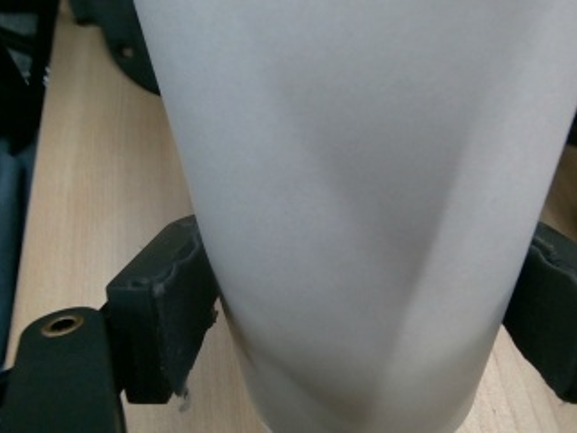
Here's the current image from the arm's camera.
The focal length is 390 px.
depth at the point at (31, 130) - 30.3 cm.
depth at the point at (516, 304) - 8.0 cm.
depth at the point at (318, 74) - 4.3 cm.
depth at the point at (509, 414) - 14.7 cm.
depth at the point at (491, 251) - 5.8 cm.
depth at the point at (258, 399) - 9.4 cm.
